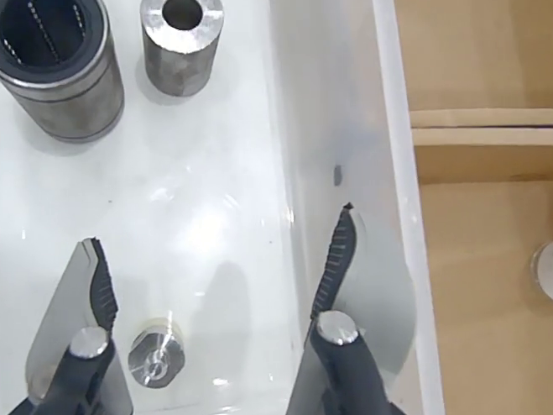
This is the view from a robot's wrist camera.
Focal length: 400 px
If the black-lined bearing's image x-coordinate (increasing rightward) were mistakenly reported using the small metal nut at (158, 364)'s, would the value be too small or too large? too large
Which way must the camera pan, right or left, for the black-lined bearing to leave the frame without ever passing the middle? right
